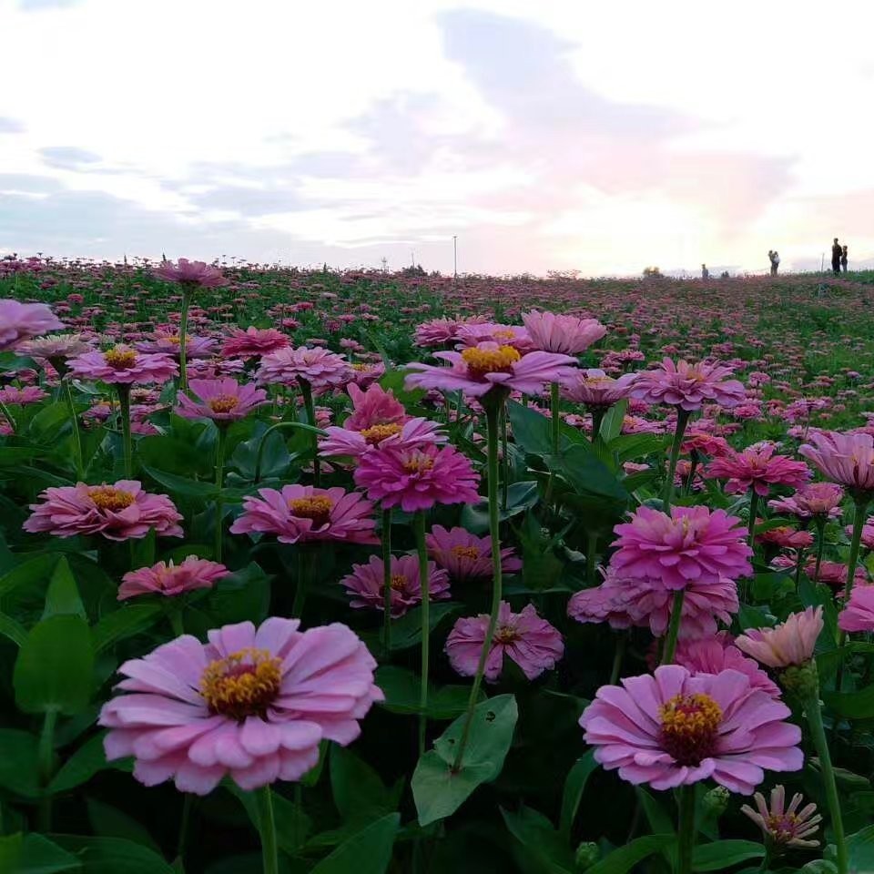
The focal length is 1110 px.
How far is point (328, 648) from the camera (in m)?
0.37
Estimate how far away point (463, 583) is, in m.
0.62
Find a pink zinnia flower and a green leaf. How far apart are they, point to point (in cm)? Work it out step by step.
Pink zinnia flower: pixel (240, 704), depth ≈ 35.3 cm
Green leaf: pixel (55, 666), depth ≈ 44.8 cm
Difference across the image ≈ 10.5 cm
Depth difference = 44.8 − 35.3 = 9.5 cm
Total distance = √(difference across the image² + depth difference²) = √(10.5² + 9.5²) = 14.2 cm
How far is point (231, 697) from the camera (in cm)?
35.4
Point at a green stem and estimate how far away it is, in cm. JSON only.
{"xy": [498, 566], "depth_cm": 47.3}
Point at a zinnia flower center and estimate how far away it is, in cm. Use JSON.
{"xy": [241, 683], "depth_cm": 35.5}
